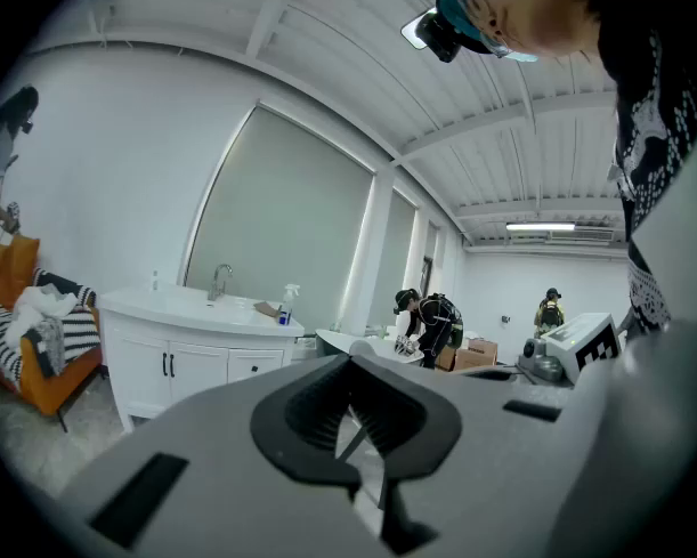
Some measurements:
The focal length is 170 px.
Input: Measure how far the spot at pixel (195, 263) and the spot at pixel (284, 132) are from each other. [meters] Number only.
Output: 1.449
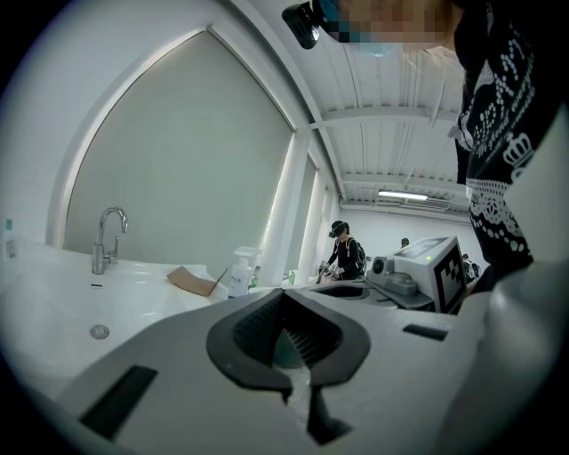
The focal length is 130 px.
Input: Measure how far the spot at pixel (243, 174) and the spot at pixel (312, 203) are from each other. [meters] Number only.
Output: 1.694
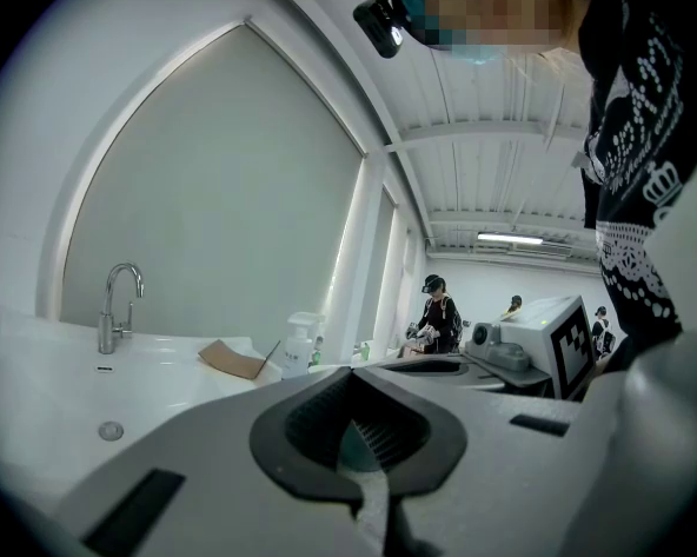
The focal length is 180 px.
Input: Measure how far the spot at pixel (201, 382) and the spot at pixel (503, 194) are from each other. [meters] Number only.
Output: 3.528
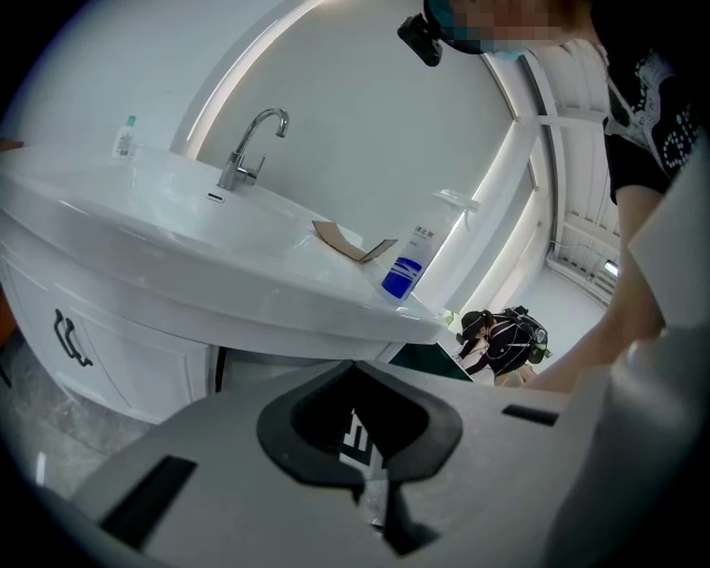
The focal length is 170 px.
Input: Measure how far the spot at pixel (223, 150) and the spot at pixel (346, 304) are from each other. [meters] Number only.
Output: 0.819
